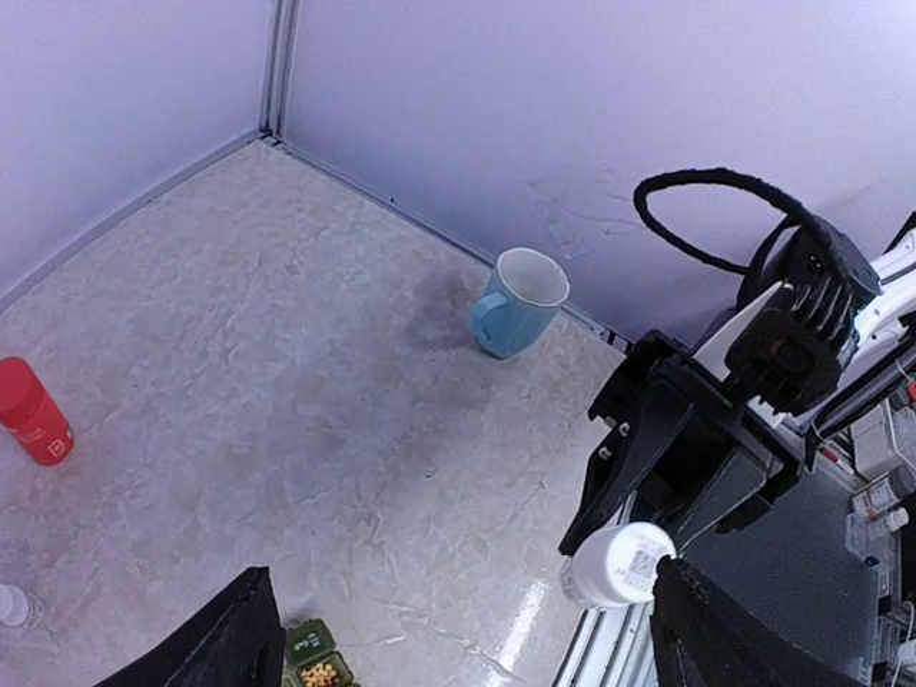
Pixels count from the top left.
Could the fingertips reach the cap seen at (20, 387) only by traveling more than 80 cm in a straight line?
Options: Yes | No
No
Determine whether the gripper lies to the right or left of the bottle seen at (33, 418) in image coordinates.
Options: left | right
right
